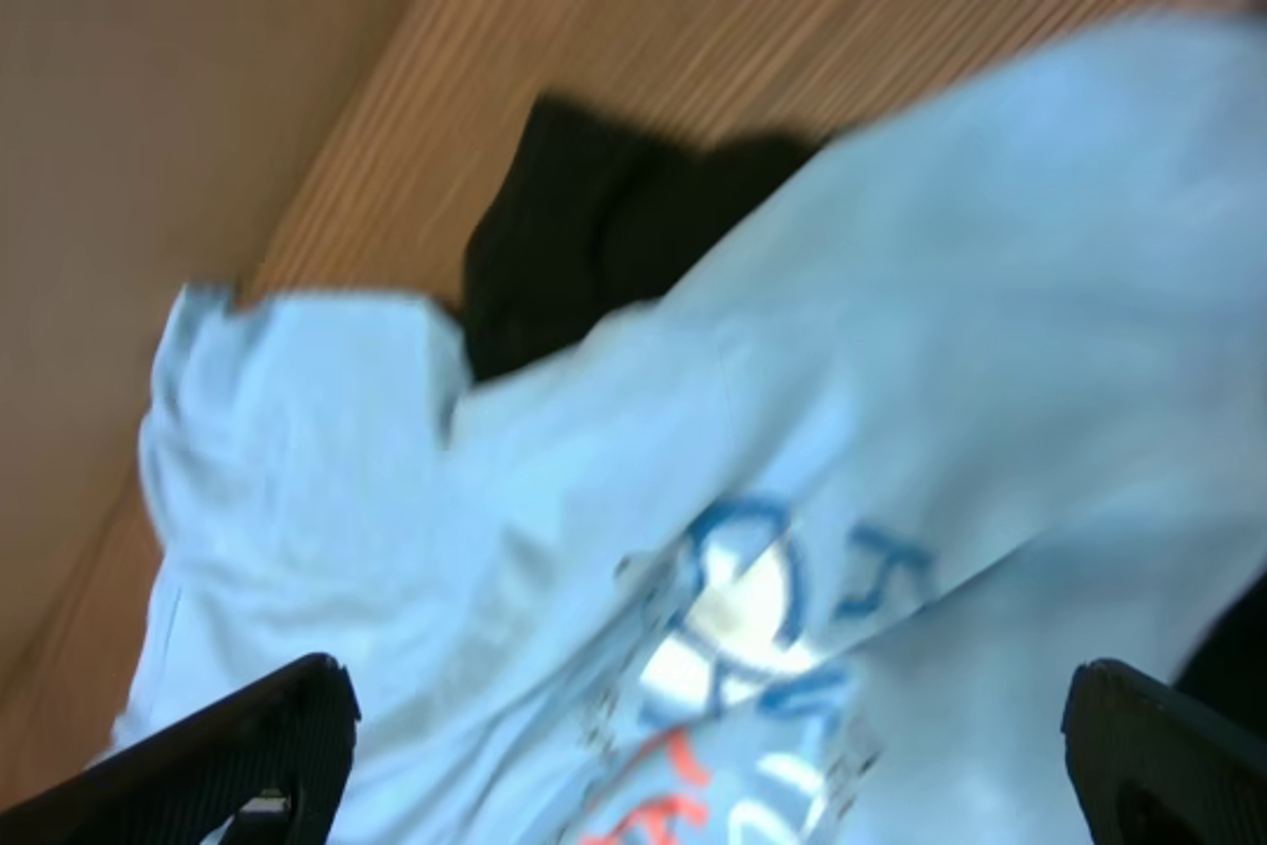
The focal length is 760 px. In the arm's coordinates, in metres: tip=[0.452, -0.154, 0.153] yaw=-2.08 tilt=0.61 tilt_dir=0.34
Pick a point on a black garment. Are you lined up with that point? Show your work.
Black garment: at (618, 203)
Going straight down, the gripper lands at: (920, 537)
Offset right in the picture ~ -0.113 m
Offset up in the picture ~ 0.104 m
Picture right, in the arm's axes = (cos(yaw), sin(yaw)) = (cos(-2.08), sin(-2.08)) = (-0.487, -0.873)
Picture up, in the arm's axes = (-sin(yaw), cos(yaw)) = (0.873, -0.487)
Move = offset right * picture right + offset up * picture up = -0.113 * (-0.487, -0.873) + 0.104 * (0.873, -0.487) = (0.146, 0.048) m
New position = tip + move = (0.452, -0.154) + (0.146, 0.048) = (0.598, -0.106) m
Distance to move = sqrt(0.146**2 + 0.048**2) = 0.154 m
Lined up (within 0.02 m)? 0.154 >= 0.02, so no
